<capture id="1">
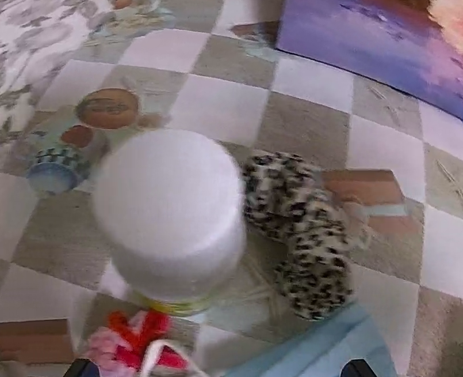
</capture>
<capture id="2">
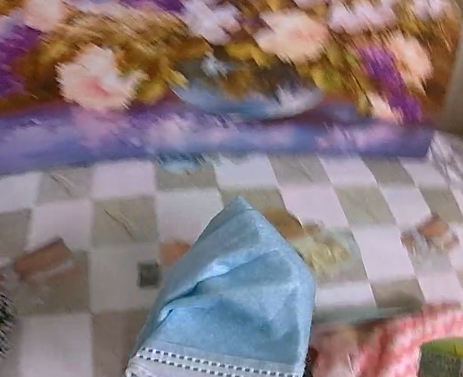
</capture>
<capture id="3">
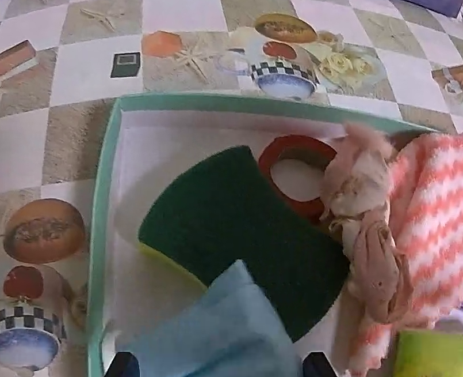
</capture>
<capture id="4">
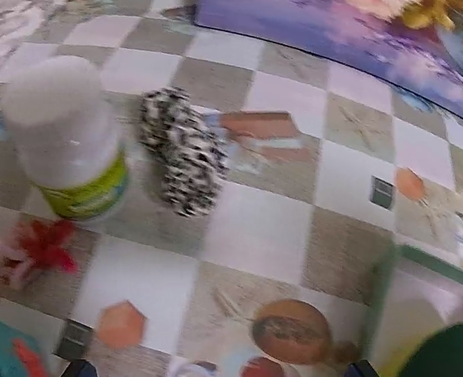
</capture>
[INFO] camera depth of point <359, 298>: 21.6 centimeters
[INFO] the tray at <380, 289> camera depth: 19.8 centimeters
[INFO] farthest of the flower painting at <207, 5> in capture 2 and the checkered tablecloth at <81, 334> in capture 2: The flower painting
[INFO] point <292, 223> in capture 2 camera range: 35.7 centimeters
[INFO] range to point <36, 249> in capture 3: 18.0 centimeters
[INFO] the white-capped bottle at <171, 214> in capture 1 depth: 10.9 centimeters
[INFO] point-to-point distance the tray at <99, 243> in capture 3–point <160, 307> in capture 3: 4.7 centimeters
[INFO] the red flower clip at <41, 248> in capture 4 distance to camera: 18.9 centimeters
